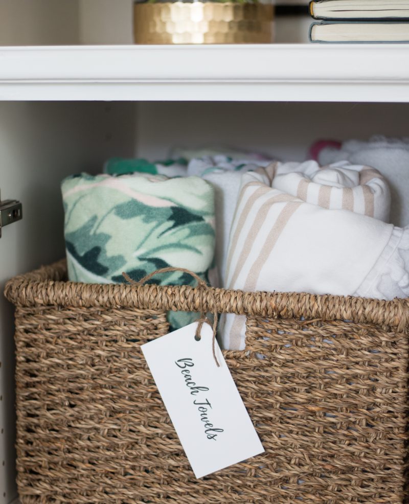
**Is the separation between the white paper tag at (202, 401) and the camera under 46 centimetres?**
nope

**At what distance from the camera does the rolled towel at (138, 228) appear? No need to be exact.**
61 centimetres

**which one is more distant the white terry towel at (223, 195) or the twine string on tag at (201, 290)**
the white terry towel

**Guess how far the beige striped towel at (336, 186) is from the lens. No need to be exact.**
60 centimetres

